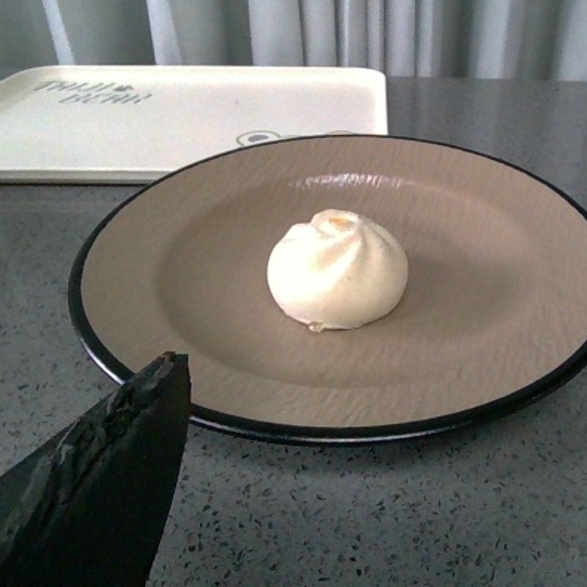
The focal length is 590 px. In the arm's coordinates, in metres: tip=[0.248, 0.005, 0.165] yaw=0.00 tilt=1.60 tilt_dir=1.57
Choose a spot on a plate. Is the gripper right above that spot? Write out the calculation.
Plate: pixel (510, 301)
Spot straight below the gripper: below the image
Gap right in the image ~ 0.052 m
Gap up in the image ~ 0.126 m
Image right, in the arm's axes = (cos(yaw), sin(yaw)) = (cos(0.00), sin(0.00)) = (1.000, 0.000)
Image up, in the arm's axes = (-sin(yaw), cos(yaw)) = (0.000, 1.000)
Move = gap right * image right + gap up * image up = 0.052 * (1.000, 0.000) + 0.126 * (0.000, 1.000) = (0.052, 0.126) m
New position = tip + move = (0.248, 0.005) + (0.052, 0.126) = (0.300, 0.131) m
Distance to move = sqrt(0.052**2 + 0.126**2) = 0.136 m
Lined up (within 0.02 m)? 0.136 >= 0.02, so no
